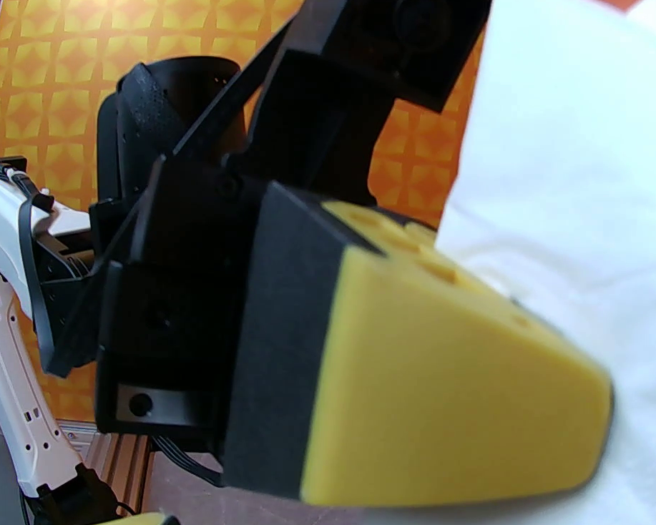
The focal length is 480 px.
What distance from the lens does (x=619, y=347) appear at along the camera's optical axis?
5.2cm

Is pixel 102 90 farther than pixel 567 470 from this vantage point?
Yes

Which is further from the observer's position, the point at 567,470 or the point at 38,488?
the point at 38,488

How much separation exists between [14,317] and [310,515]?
0.423m

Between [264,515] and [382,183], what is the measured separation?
482 millimetres

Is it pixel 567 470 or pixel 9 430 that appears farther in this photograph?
pixel 9 430

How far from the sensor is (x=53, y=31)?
0.520 m

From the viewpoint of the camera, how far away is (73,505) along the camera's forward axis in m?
0.336

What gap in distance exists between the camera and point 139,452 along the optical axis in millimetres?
629

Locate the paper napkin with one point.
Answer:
[607, 242]

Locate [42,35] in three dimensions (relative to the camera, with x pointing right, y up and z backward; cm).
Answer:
(-40.6, 32.6, -51.7)

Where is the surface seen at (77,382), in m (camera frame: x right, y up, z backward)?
(-0.395, -0.179, -0.655)

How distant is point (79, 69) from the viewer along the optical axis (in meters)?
0.548

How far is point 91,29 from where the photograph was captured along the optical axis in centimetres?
53.5

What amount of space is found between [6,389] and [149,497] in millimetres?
296

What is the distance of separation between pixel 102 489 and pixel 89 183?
0.406m

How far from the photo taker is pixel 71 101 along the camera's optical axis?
0.558 meters

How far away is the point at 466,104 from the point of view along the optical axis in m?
0.677
